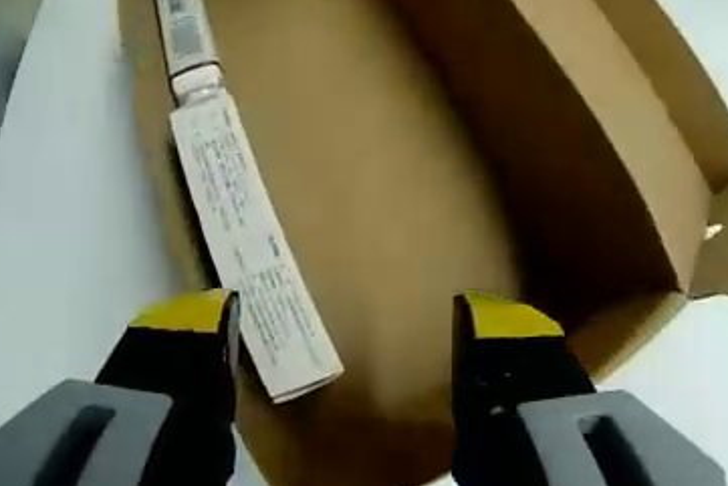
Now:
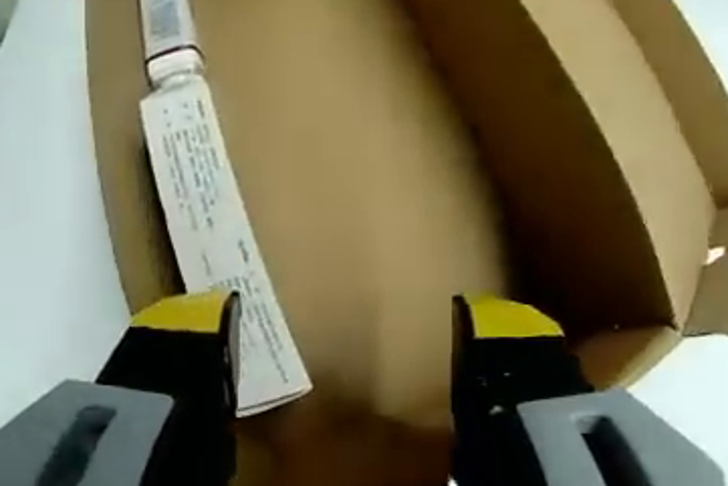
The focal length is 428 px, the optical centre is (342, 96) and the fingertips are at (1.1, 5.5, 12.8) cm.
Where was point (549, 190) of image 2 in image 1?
[553, 178]
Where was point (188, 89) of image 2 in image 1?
[213, 102]
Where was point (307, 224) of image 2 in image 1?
[327, 223]
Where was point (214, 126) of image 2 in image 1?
[241, 134]
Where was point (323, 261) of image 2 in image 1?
[346, 253]
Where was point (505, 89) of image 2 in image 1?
[507, 91]
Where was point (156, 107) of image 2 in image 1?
[184, 120]
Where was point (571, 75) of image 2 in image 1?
[570, 76]
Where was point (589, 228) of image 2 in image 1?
[593, 210]
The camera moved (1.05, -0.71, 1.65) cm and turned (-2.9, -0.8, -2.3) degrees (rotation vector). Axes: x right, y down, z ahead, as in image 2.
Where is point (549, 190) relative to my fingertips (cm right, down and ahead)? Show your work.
Match in image 1: (553, 178)
Lens distortion: large, but it mostly cancels out here
Corrected for the turn = (553, 178) rotated by (2.9, 0.8, 2.3) degrees = (556, 165)
Shift in y = 165 - 190 = -25 px
Pixels from centre = 165 - 96 = 69 px
Depth = (focal length * move down - pixels from centre * move ahead) / shift = (428 * (-0.71) - 69 * 1.65) / (-25) = (-303.88 - 113.85) / (-25) = -417.73 / (-25) = 16.7 cm
Right of the camera: about 9.0 cm
Down from the camera: about 4.1 cm
From the fingertips = (right, down, depth) - fingertips = (9.0, 4.1, 16.7) - (1.1, 5.5, 12.8) = (7.9, -1.4, 3.9) cm
Would closing now pinch that exact spot? no
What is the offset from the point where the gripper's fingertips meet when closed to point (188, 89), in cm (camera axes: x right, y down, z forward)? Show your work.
Match in image 1: (213, 102)
Lens distortion: too large to triangulate
Depth by eye: about 15.1 cm
Right of the camera: about -5.7 cm
Down from the camera: about -0.3 cm
From the fingertips = (right, down, depth) - fingertips = (-5.7, -0.3, 15.1) - (1.1, 5.5, 12.8) = (-6.8, -5.8, 2.3) cm
Would closing now pinch that exact spot? no
